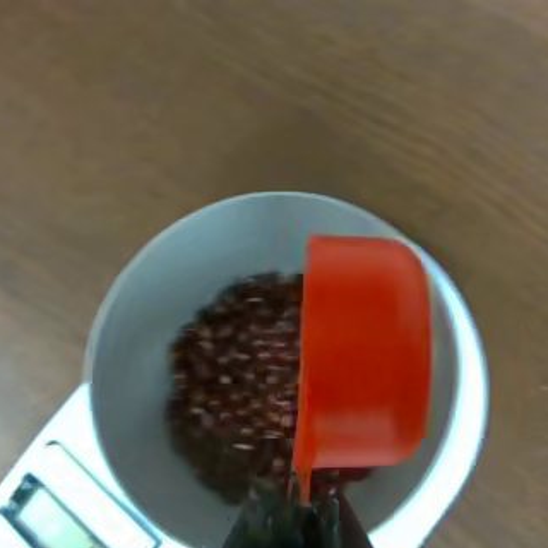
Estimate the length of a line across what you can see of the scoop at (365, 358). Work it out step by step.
Actual size ≈ 4.5 cm
Opposite edges: (359, 466), (372, 238)
Size in pixels = √((372 - 359)² + (466 - 238)²) = 228 px
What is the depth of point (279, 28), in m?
0.319
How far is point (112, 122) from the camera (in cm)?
31.3
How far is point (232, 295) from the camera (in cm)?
22.6
